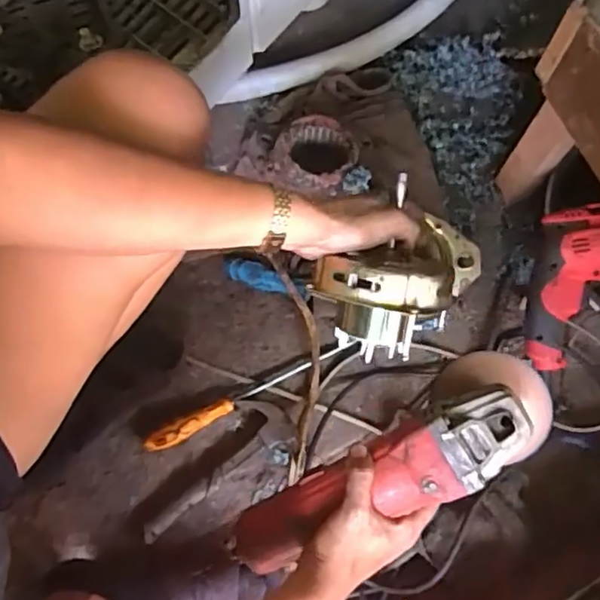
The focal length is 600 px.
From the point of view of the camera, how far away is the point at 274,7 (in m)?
0.738

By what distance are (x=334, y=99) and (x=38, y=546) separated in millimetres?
659

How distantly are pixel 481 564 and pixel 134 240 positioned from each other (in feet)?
1.775

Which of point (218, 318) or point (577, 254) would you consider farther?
point (218, 318)

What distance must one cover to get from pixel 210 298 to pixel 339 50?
37.7 cm

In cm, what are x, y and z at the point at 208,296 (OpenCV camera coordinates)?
(-11.7, -0.4, 76.9)

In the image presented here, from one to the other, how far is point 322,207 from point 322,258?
47 mm

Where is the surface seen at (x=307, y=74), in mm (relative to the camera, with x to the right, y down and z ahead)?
(11, -302, 807)

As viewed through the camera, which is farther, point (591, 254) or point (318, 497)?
point (591, 254)

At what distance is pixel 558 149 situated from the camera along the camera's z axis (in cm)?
66.8

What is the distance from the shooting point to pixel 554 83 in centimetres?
55.4

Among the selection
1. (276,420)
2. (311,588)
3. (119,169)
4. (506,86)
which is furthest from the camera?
(506,86)

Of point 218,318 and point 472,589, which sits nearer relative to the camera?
point 472,589

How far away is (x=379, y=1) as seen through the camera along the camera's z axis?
87.3cm

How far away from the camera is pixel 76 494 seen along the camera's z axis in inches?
27.88

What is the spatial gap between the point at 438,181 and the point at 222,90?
11.86 inches

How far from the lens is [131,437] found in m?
0.718

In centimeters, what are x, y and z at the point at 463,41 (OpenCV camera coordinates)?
(21.8, -34.5, 80.3)

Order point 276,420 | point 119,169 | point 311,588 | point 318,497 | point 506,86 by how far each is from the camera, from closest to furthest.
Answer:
point 119,169 < point 311,588 < point 318,497 < point 276,420 < point 506,86

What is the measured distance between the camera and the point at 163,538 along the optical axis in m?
0.680

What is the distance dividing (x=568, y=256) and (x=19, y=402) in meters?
0.540

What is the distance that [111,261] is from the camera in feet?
1.458

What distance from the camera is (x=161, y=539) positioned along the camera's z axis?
67.9 centimetres
